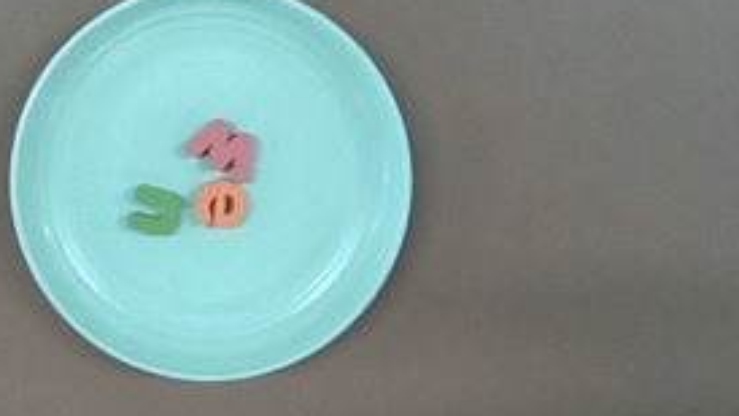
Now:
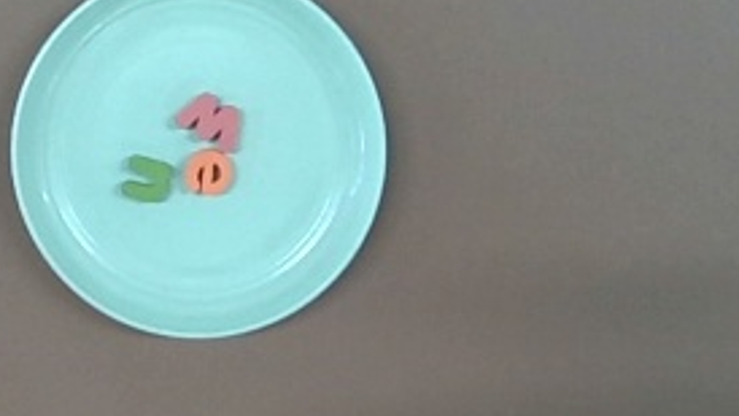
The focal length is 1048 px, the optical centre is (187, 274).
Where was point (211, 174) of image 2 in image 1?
[224, 205]
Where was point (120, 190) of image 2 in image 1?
[126, 222]
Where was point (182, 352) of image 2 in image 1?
[191, 394]
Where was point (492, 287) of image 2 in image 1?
[522, 326]
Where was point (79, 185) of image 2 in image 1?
[83, 217]
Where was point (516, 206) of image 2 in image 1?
[548, 240]
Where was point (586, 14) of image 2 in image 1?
[623, 37]
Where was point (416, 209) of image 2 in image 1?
[442, 243]
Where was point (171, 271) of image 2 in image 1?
[180, 308]
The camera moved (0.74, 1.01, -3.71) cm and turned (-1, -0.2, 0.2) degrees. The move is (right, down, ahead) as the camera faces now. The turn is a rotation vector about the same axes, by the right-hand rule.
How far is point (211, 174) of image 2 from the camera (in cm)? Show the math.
Match in image 1: (224, 205)
Lens distortion: small
Corrected for the turn = (224, 205) rotated by (1, 0.2, -0.2) degrees = (227, 186)
Parallax in x = 227 - 211 = 16 px
Pixels from centre = 227 - 187 = 40 px
Depth = (focal length · move right - pixels from centre · move ahead) / parallax = (1048 · 0.74 - 40 · (-3.71)) / 16 = (775.52 - (-148.4)) / 16 = 923.92 / 16 = 57.7 cm
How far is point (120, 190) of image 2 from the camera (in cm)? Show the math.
Match in image 1: (126, 222)
Lens distortion: small
Corrected for the turn = (126, 222) rotated by (1, 0.2, -0.2) degrees = (129, 204)
Parallax in y = 204 - 190 = 14 px
Pixels from centre = 204 - 274 = -70 px
Depth = (focal length · move down - pixels from centre · move ahead) / parallax = (1048 · 1.01 - (-70) · (-3.71)) / 14 = (1058.48 - 259.7) / 14 = 798.78 / 14 = 57.1 cm
